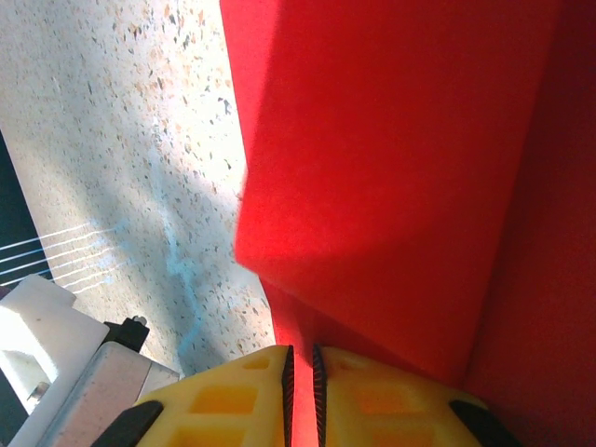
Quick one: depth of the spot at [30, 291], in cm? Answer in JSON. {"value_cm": 10.4}
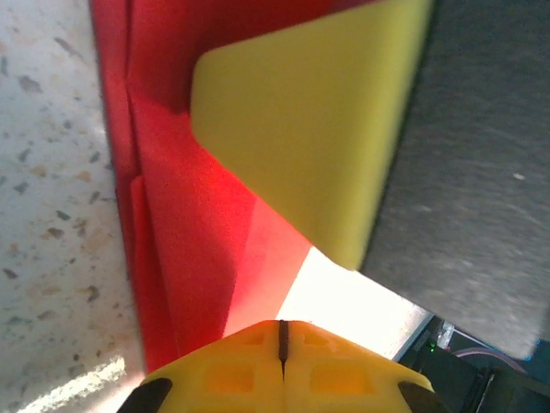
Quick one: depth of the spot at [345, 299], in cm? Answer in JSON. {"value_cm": 18.2}
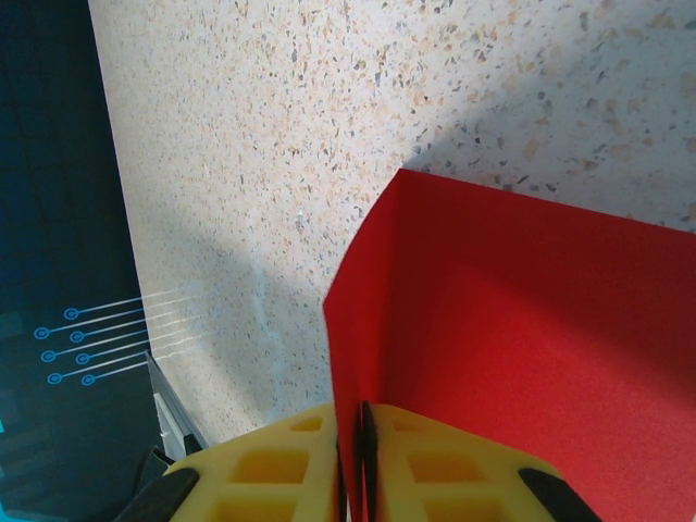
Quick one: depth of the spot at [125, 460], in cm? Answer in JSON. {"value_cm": 71.4}
